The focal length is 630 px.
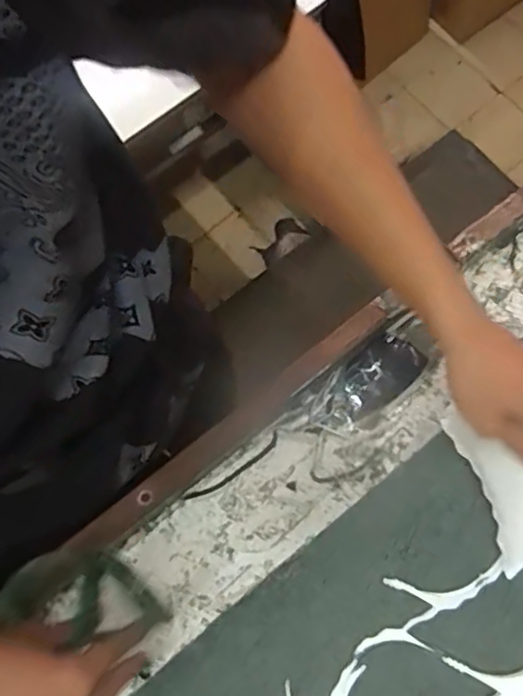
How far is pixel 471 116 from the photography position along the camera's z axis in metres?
1.831

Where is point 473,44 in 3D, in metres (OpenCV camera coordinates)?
(0.672, -0.922, 1.894)

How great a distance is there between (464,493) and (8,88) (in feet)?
1.388

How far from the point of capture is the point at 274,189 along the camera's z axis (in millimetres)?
1842

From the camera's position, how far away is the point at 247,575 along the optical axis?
1.773 feet

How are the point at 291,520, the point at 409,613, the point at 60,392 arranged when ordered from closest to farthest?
the point at 60,392 < the point at 409,613 < the point at 291,520

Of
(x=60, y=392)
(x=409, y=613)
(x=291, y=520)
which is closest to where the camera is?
(x=60, y=392)

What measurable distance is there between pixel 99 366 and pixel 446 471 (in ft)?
0.946

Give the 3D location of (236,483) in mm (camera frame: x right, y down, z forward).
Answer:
(-14, 124, 568)

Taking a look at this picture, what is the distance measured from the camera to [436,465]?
519 millimetres

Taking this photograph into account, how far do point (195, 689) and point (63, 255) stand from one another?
0.361 m

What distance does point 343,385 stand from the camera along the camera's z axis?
564 mm

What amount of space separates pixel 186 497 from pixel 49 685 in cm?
20.6

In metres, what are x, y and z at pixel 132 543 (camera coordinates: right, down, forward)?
(-0.103, 0.173, 0.565)

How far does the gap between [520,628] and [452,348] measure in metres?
0.241

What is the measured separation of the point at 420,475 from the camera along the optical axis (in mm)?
521

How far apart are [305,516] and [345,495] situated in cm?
3.9

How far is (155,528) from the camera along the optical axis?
567mm

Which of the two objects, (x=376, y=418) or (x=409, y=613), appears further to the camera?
(x=376, y=418)

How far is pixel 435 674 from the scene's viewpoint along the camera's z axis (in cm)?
46.4

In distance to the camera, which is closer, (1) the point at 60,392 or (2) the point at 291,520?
(1) the point at 60,392

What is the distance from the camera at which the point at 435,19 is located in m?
1.955
